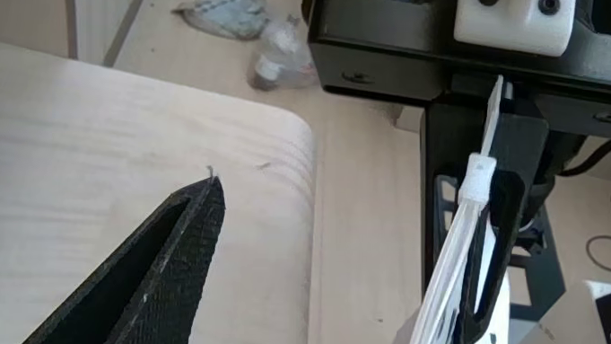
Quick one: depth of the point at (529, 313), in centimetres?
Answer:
About 57.2 centimetres.
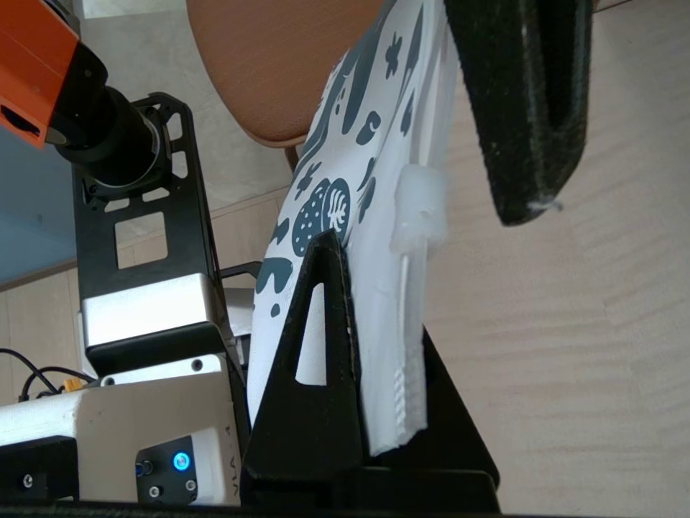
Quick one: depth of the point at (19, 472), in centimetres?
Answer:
About 19.9 centimetres.
